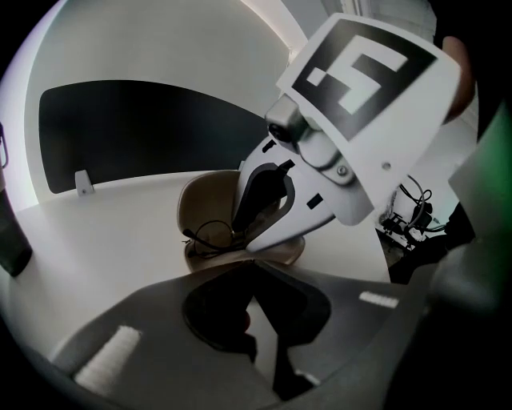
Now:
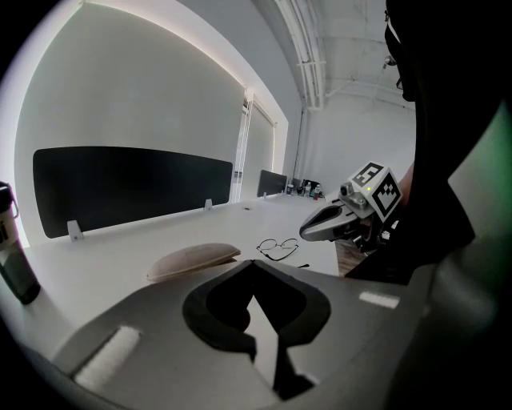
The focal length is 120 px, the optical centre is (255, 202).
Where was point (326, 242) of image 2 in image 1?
[370, 230]
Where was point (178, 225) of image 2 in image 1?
hidden
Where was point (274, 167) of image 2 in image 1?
hidden
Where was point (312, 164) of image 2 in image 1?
hidden
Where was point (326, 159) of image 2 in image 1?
hidden
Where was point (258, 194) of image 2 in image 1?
hidden
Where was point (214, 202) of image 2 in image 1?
hidden
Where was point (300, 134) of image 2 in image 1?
hidden
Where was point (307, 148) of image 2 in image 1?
hidden
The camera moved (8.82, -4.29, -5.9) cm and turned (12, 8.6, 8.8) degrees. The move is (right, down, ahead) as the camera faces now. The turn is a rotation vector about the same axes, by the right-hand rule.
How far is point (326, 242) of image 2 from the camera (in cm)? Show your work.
Match in image 1: (370, 230)
Lens distortion: too large to triangulate
Estimated depth: about 41.7 cm
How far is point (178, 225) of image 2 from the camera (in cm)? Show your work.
Match in image 1: hidden, so can't triangulate
Estimated depth: about 38.6 cm
